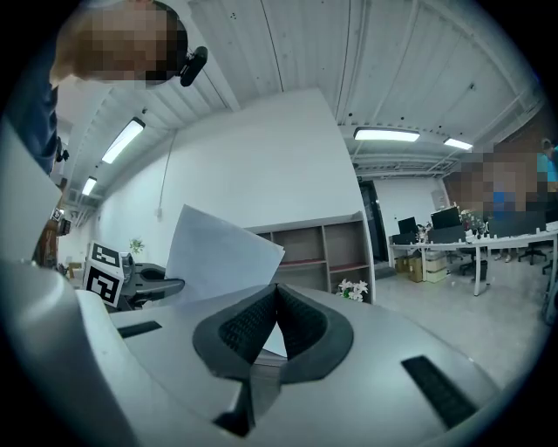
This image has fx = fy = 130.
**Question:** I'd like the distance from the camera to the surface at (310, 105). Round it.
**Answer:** Seen from the camera, the surface at (310, 105) lies at a depth of 110cm.

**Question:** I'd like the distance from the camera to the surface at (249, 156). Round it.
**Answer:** The surface at (249, 156) has a depth from the camera of 108cm.

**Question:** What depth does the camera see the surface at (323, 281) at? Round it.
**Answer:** The camera's distance to the surface at (323, 281) comes out to 82cm.

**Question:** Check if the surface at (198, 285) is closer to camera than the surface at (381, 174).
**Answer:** Yes.

